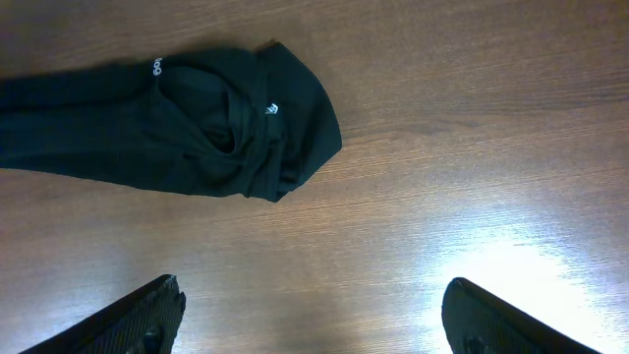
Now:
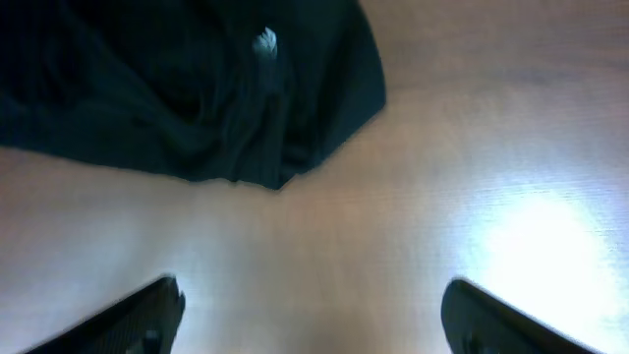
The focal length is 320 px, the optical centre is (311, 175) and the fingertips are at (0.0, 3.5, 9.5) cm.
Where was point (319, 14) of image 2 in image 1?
[301, 95]
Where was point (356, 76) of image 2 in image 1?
[323, 129]
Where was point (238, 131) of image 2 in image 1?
[252, 161]
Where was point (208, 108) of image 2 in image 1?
[238, 147]
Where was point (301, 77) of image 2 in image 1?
[291, 130]
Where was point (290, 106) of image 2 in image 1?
[284, 146]
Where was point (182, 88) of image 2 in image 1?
[217, 136]
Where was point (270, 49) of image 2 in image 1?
[274, 114]
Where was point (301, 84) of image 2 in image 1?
[291, 133]
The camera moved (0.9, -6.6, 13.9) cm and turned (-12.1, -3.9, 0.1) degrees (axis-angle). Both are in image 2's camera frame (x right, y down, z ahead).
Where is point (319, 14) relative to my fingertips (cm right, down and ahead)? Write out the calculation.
Match in image 1: (301, 95)
Lens distortion: small
Corrected for the turn = (301, 95) rotated by (12.1, 3.9, -0.1) degrees = (323, 18)
Disparity in x = 323 − 319 = 4 px, too small to triangulate
Depth ≈ 22.2 cm
Right of the camera = (x − centre x) × depth / focal length = (319 − 311) × 22.2 / 320 = 0.6 cm
Down from the camera = (y − centre y) × depth / focal length = (14 − 175) × 22.2 / 320 = -11.2 cm
Offset = (right, down, depth) − fingertips = (0.6, -11.2, 22.2) − (0.0, 3.5, 9.5) = (0.6, -14.7, 12.7) cm
Between the fingers? no
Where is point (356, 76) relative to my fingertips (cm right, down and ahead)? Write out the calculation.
Match in image 1: (323, 129)
Lens distortion: small
Corrected for the turn = (323, 129) rotated by (12.1, 3.9, -0.1) degrees = (346, 56)
Disparity in y = 56 − 76 = -20 px
Pixels from centre = 56 − 175 = -119 px
Depth = (focal length × move down − pixels from centre × move ahead) / disparity = (320 × (-6.6) − (-119) × 13.9) / (-20) = (-2112 − (-1654.1)) / (-20) = -457.9 / (-20) = 22.9 cm
Right of the camera = (x − centre x) × depth / focal length = (356 − 311) × 22.9 / 320 = 3.2 cm
Down from the camera = (y − centre y) × depth / focal length = (76 − 175) × 22.9 / 320 = -7.1 cm
Offset = (right, down, depth) − fingertips = (3.2, -7.1, 22.9) − (0.0, 3.5, 9.5) = (3.2, -10.6, 13.4) cm
Between the fingers? no
